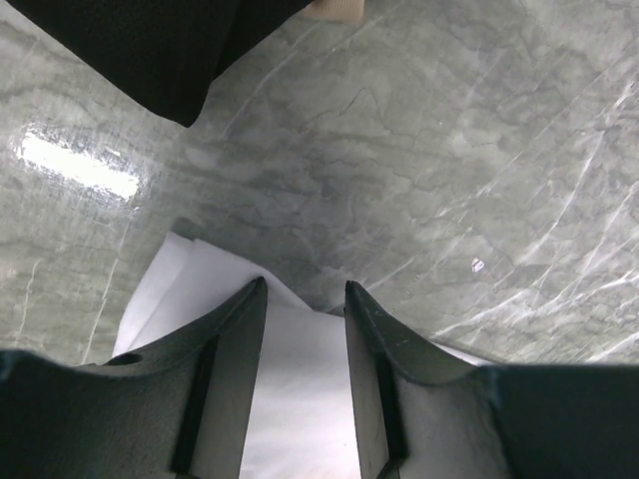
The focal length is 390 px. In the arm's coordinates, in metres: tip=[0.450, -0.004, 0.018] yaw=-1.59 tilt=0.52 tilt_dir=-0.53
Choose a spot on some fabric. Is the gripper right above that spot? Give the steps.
Fabric: pixel (161, 50)
Where the gripper would land: (298, 278)
Offset right in the picture ≈ -0.037 m
Offset up in the picture ≈ 0.081 m
Picture right, in the arm's axes = (cos(yaw), sin(yaw)) = (cos(-1.59), sin(-1.59)) = (-0.019, -1.000)
Picture up, in the arm's axes = (-sin(yaw), cos(yaw)) = (1.000, -0.019)
Move = offset right × picture right + offset up × picture up = -0.037 × (-0.019, -1.000) + 0.081 × (1.000, -0.019) = (0.082, 0.035) m
New position = tip + move = (0.450, -0.004) + (0.082, 0.035) = (0.532, 0.031) m
Length of the move = √(0.082² + 0.035²) = 0.089 m
Lined up (within 0.02 m)? 0.089 ≥ 0.02, so no
